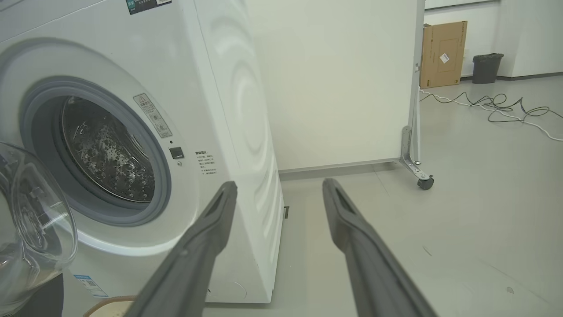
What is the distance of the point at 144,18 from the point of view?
285 millimetres

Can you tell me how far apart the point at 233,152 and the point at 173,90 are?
139mm

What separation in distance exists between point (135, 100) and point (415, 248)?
801mm

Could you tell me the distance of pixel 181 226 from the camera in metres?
0.471

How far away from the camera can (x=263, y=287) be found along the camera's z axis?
0.516 m

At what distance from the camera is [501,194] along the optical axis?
78.5cm

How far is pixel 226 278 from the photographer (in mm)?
512

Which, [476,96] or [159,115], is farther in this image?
[476,96]

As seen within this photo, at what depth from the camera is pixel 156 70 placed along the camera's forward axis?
0.315 metres

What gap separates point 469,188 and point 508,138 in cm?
61.4

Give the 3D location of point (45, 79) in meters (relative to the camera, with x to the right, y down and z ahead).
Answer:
(-0.391, -0.131, 0.346)

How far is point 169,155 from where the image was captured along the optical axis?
398mm

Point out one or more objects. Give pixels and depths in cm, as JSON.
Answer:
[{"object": "cardboard box", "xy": [442, 54], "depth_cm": 237.4}, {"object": "wheeled partition", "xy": [343, 88], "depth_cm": 90.9}]

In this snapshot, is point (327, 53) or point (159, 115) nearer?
point (159, 115)

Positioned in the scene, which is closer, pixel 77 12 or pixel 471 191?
pixel 77 12

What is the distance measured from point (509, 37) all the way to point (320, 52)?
2.772 m

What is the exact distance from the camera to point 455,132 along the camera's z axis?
133.7 centimetres

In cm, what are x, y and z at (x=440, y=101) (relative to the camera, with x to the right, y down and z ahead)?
(144.1, -51.3, 194.6)
